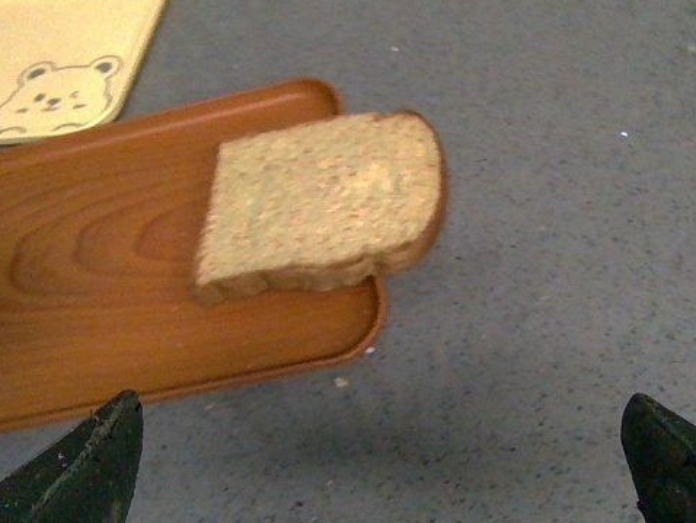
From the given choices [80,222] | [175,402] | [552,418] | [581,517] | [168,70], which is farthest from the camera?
[168,70]

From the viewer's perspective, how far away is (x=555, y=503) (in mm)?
247

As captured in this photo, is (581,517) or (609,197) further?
(609,197)

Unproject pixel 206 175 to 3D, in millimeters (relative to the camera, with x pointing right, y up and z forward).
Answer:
(-95, 57, 389)

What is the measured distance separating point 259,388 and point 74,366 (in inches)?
4.41

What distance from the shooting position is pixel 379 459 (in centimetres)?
26.8

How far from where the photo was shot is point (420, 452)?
267 millimetres

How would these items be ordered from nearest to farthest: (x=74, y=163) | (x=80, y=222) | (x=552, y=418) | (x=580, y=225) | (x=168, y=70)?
(x=552, y=418)
(x=580, y=225)
(x=80, y=222)
(x=74, y=163)
(x=168, y=70)

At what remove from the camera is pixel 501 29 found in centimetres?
42.9

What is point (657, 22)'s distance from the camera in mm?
408

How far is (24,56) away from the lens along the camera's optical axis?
0.515 meters

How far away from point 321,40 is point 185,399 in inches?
11.72

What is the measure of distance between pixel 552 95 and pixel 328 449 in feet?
0.880

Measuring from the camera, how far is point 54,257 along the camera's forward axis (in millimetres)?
372

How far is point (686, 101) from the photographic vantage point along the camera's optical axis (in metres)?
0.364

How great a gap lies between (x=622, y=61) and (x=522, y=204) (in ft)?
0.459

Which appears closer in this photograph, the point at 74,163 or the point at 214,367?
the point at 214,367

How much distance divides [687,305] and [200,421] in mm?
251

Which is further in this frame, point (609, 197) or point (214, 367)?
point (609, 197)

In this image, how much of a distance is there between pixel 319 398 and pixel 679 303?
0.185 metres

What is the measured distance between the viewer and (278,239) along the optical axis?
1.041 ft

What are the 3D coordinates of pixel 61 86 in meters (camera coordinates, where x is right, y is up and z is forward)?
(-0.238, 0.145, 0.478)

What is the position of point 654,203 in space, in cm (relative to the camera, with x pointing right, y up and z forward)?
(17.0, 3.2, 32.4)
